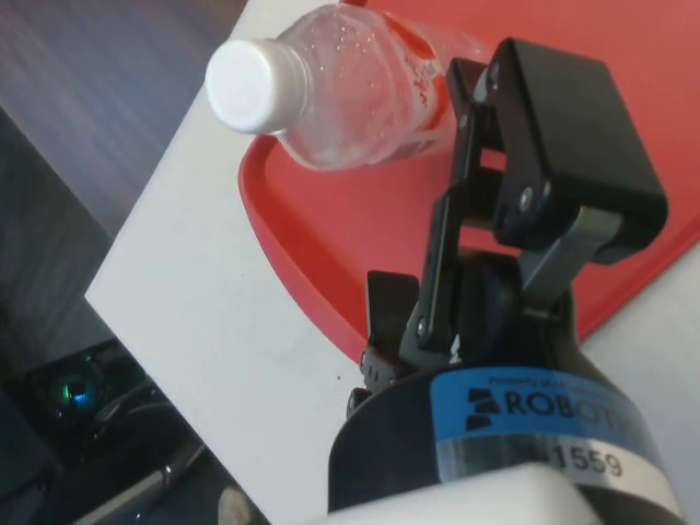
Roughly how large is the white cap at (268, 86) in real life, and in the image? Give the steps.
Real size ≈ 3.5 cm
Edge pixels: (206, 86), (306, 86)
Size in pixels = 306 − 206 = 100 px
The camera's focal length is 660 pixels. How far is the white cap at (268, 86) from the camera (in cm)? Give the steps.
Depth = focal length × real size / size in pixels = 660 × 3.5 / 100 = 23.1 cm
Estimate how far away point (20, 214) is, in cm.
197.7
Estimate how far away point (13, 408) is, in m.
1.324
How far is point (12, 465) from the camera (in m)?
1.368
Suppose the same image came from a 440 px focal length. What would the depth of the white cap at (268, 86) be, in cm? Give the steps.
Depth = focal length × real size / size in pixels = 440 × 3.5 / 100 = 15.4 cm
